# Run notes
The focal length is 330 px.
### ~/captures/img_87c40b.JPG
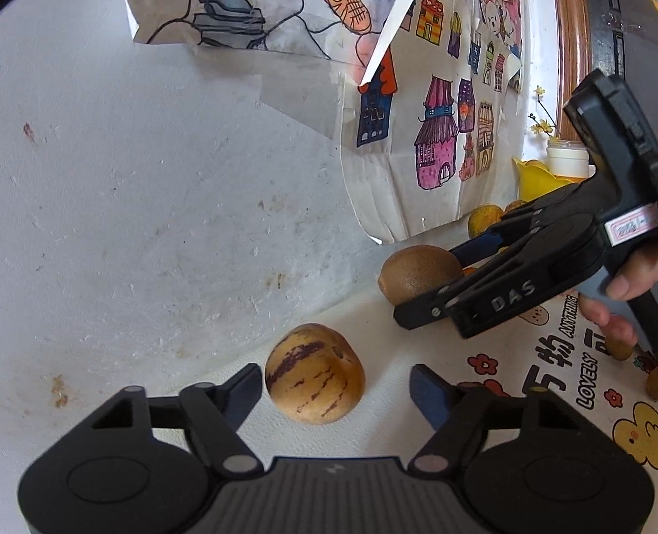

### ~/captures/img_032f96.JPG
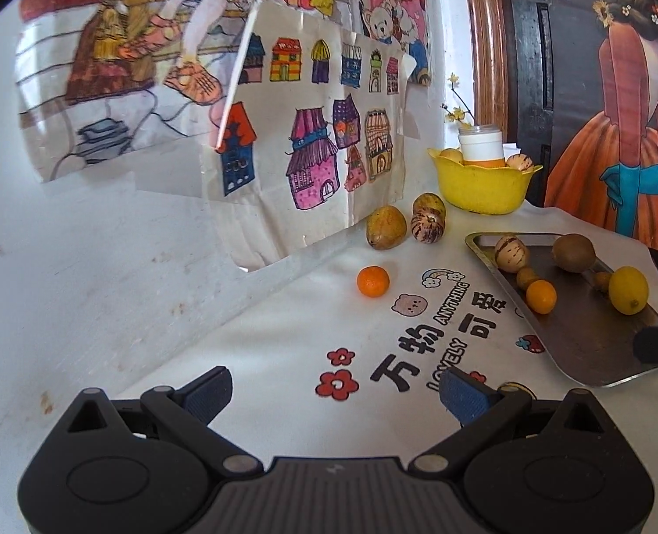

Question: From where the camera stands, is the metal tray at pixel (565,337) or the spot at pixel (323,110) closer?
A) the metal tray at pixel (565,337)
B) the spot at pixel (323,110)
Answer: A) the metal tray at pixel (565,337)

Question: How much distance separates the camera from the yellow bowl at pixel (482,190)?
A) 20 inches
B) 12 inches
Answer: A) 20 inches

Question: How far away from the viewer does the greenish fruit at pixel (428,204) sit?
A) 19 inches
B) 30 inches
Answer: A) 19 inches

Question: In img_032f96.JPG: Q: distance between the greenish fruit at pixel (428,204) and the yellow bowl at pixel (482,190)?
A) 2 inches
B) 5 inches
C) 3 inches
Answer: B) 5 inches

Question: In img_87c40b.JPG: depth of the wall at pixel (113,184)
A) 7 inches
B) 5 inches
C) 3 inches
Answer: B) 5 inches

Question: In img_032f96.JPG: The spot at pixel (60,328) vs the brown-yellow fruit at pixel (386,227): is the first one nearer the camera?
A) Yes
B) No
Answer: A) Yes

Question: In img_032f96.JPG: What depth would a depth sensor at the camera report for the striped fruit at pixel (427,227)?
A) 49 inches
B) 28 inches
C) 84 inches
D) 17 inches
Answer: D) 17 inches

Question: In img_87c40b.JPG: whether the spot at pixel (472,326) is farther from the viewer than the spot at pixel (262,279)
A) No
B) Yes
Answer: A) No

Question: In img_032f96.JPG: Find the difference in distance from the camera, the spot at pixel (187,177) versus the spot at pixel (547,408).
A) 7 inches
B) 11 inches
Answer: A) 7 inches

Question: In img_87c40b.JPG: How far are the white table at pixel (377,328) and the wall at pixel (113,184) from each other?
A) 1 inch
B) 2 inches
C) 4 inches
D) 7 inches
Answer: D) 7 inches

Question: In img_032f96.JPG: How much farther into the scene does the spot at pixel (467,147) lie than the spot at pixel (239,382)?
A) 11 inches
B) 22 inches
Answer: A) 11 inches

